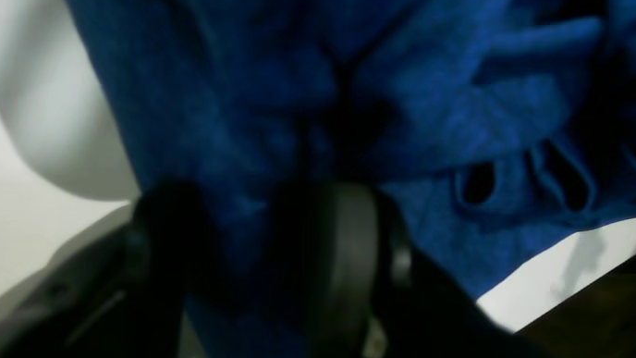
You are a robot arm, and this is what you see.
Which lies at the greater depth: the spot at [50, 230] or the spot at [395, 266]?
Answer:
the spot at [50, 230]
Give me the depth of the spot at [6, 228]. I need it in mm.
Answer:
102 millimetres
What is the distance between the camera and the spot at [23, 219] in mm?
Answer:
104 millimetres
